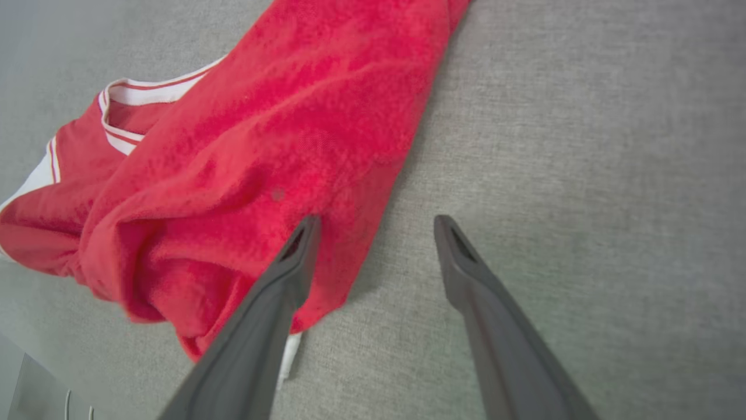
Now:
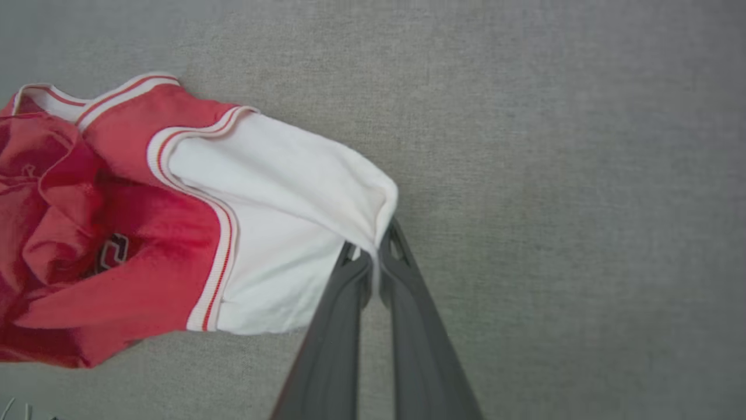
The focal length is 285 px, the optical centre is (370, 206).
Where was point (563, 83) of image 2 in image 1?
out of view
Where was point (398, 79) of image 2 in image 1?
[623, 124]
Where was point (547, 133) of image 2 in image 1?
out of view
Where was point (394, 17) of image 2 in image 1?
[611, 34]
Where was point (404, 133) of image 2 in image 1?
[634, 205]
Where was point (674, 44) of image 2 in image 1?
out of view
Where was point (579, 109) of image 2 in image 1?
out of view
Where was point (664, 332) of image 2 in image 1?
out of view
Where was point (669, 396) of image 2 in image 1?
out of view
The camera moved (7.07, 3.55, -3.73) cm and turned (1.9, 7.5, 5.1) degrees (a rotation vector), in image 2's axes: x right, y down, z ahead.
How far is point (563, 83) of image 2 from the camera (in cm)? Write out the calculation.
Match in image 1: out of view, so can't triangulate
Depth by eye ≈ 15.0 cm
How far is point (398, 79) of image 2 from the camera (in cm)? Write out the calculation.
Match in image 1: (623, 124)
Lens distortion: too large to triangulate
Depth by eye ≈ 16.6 cm
